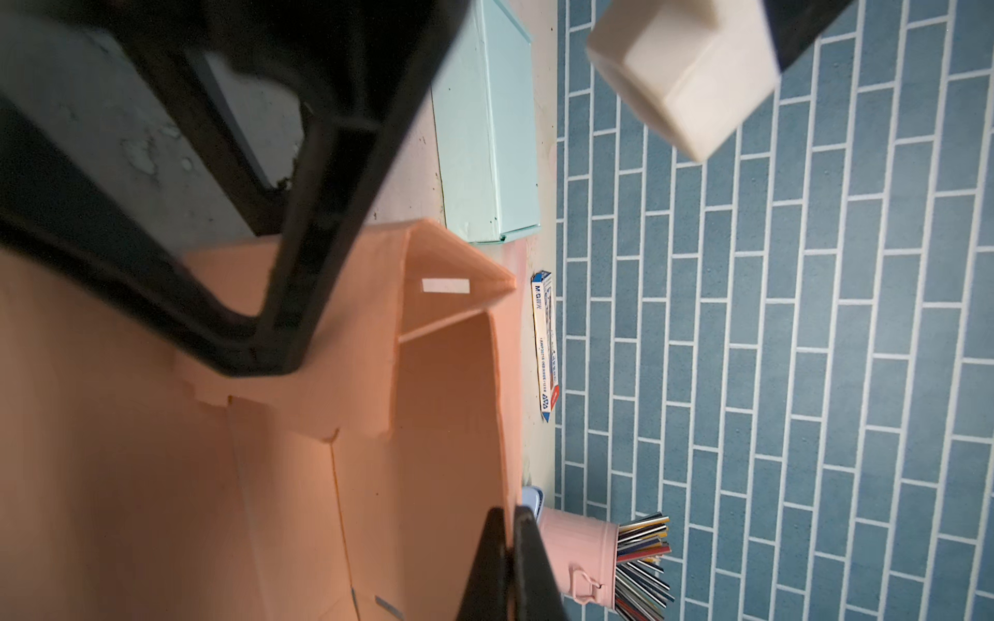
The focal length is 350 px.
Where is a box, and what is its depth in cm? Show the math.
Position in the image: (543, 290)
Edges: (540, 272), (551, 410)
Span in the image = sqrt((551 - 540)^2 + (410 - 272)^2) = 138 px
Actual span ≈ 19.1 cm
Distance from the camera = focal length * actual span / span in the image = 350 * 19.1 / 138 = 48.4 cm
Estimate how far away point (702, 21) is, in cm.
6.2
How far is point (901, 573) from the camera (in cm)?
48.3
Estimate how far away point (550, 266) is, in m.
0.550
